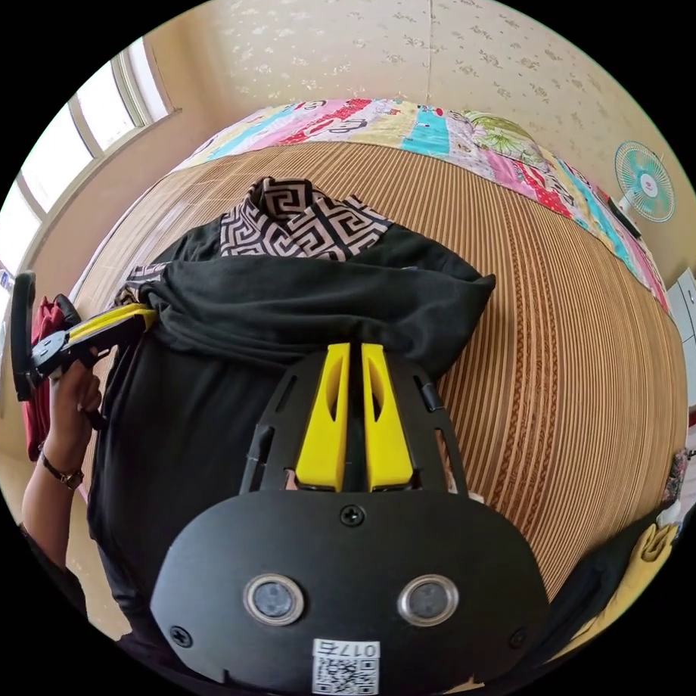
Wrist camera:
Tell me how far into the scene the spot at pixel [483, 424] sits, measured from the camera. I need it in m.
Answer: 0.156 m
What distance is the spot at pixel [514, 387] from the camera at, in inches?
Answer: 6.4 in
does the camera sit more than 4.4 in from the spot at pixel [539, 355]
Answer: yes
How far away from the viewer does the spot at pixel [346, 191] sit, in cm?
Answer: 28.1 cm
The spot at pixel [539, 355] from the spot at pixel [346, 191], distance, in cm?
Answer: 34.3 cm
